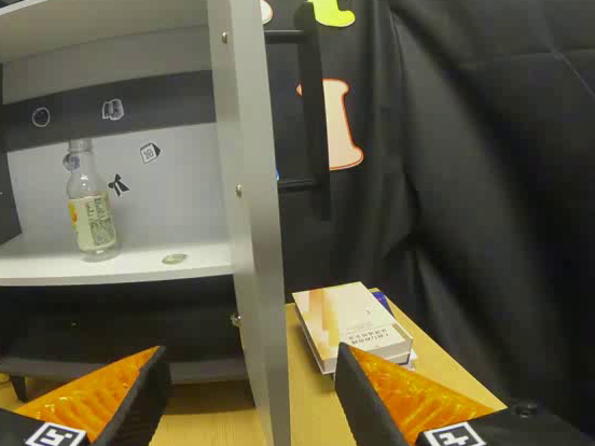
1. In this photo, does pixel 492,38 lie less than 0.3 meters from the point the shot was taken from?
No
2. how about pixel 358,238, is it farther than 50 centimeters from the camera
Yes
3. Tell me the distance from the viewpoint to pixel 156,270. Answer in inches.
17.9 inches
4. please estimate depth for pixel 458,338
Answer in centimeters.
97.3 centimeters
